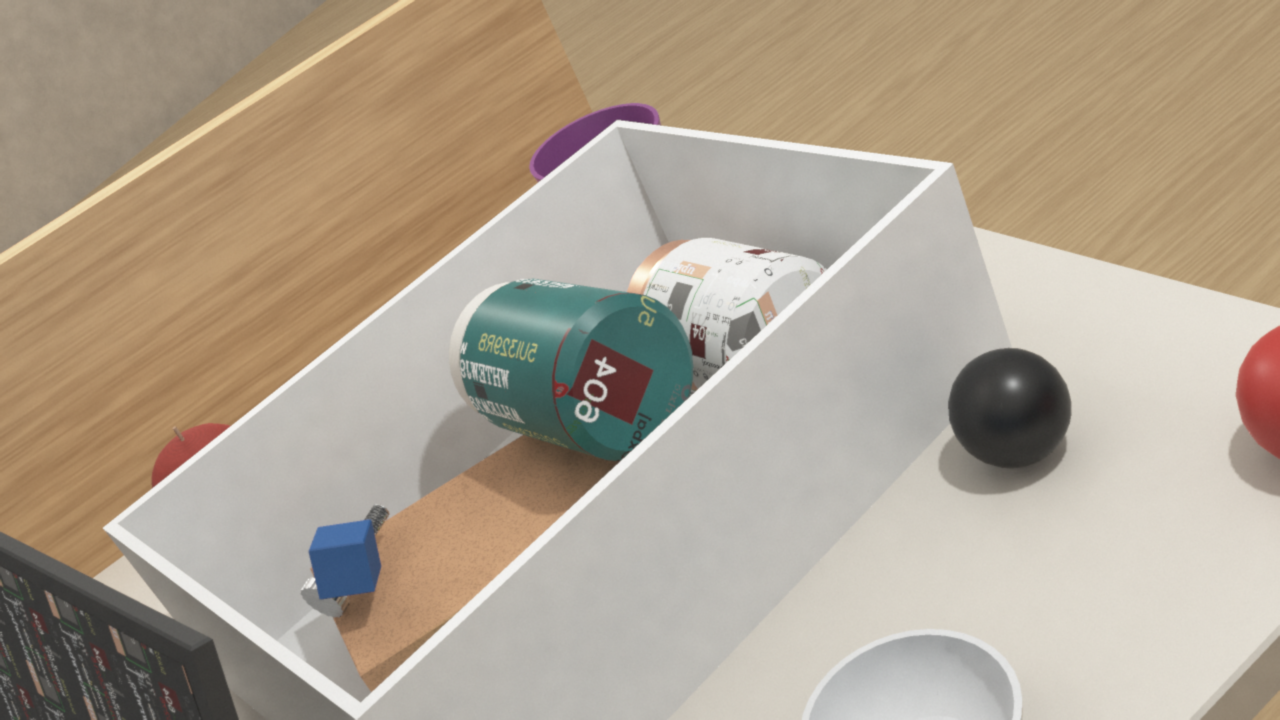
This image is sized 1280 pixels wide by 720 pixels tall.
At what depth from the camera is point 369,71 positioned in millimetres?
1147

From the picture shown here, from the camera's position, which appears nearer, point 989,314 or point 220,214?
point 989,314

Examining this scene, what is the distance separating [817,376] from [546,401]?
0.128 metres

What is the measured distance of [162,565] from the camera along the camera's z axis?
28.51 inches

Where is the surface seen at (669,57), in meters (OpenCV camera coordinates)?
(0.061, -0.627, 3.176)

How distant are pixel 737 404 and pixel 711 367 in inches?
4.64

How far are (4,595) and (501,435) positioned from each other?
0.356m

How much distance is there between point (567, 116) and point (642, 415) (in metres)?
0.562

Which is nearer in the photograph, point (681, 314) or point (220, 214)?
point (681, 314)

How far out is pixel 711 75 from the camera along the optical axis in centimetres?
302.0

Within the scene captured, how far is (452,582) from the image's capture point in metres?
0.750

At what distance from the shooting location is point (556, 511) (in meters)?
0.764

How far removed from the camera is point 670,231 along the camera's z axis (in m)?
0.960

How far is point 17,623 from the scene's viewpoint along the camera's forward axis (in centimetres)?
60.9

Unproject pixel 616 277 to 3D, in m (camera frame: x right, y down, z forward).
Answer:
(-0.015, -0.051, 0.949)

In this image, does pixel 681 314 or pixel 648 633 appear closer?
pixel 648 633

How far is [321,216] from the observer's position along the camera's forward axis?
115.6cm
